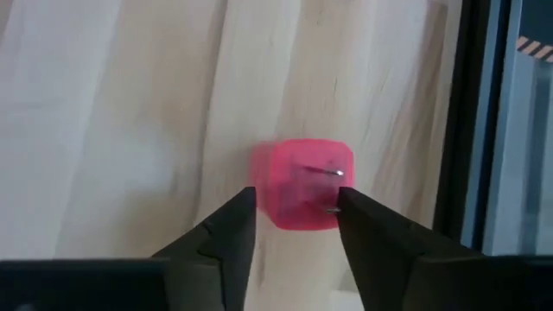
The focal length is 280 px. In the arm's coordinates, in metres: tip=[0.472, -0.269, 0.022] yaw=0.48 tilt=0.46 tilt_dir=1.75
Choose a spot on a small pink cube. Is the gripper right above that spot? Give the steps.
Small pink cube: at (302, 183)
Where the gripper would land: (302, 201)
Offset right in the picture ≈ -0.001 m
Offset up in the picture ≈ 0.006 m
Picture right, in the arm's axes = (cos(yaw), sin(yaw)) = (cos(0.48), sin(0.48)) = (0.887, 0.462)
Picture up, in the arm's axes = (-sin(yaw), cos(yaw)) = (-0.462, 0.887)
Move = offset right × picture right + offset up × picture up = -0.001 × (0.887, 0.462) + 0.006 × (-0.462, 0.887) = (-0.004, 0.005) m
Target = tip + move = (0.472, -0.269) + (-0.004, 0.005) = (0.468, -0.264) m
Distance to move = √((-0.004)² + 0.005²) = 0.006 m
Lined up (within 0.02 m)? 0.006 < 0.02, so yes
